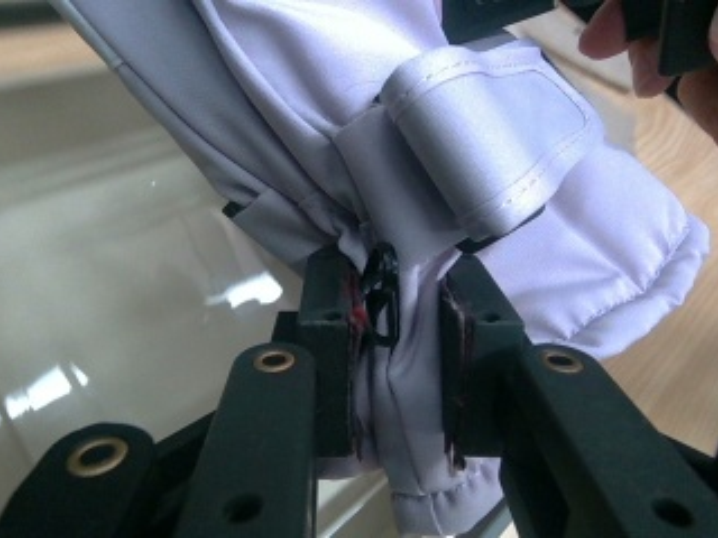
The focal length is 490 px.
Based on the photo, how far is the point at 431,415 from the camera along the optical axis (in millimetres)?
92

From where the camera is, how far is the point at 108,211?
0.25 m

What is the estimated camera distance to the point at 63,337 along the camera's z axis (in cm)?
21.2

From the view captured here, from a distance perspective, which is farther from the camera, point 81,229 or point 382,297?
point 81,229

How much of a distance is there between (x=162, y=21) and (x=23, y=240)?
18.1cm

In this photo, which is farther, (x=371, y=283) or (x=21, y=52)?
(x=21, y=52)

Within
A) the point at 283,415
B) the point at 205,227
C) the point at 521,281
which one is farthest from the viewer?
the point at 205,227

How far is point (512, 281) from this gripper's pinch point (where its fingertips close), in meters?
0.04

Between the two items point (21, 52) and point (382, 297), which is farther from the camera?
point (21, 52)

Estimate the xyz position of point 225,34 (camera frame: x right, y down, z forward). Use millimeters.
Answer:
(-26, -46, 94)

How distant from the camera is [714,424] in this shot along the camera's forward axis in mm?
323

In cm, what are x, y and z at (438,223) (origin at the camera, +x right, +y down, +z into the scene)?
(1.5, -0.8, 9.0)

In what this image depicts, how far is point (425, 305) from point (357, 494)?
16.3 centimetres

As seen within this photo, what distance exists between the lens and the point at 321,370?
0.08m

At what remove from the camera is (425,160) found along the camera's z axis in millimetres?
84

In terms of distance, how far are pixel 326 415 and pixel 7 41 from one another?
1.090 feet

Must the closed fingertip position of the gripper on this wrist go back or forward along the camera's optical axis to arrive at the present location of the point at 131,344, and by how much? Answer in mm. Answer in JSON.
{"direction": "forward", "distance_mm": 108}

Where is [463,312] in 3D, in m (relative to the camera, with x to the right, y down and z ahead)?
(0.017, 0.007, 0.083)

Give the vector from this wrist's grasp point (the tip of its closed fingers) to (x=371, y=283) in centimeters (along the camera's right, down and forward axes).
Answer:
(-0.4, -0.5, -2.2)

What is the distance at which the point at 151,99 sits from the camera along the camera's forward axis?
0.336ft

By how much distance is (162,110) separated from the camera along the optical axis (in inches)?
4.06

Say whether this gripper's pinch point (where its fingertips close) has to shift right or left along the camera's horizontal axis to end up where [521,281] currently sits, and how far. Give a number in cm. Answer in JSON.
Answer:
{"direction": "right", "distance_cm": 3.9}

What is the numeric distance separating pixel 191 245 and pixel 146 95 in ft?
0.54

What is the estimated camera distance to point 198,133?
0.10 meters

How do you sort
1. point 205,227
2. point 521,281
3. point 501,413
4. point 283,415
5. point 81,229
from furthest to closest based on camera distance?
1. point 205,227
2. point 81,229
3. point 521,281
4. point 501,413
5. point 283,415

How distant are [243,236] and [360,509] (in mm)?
153
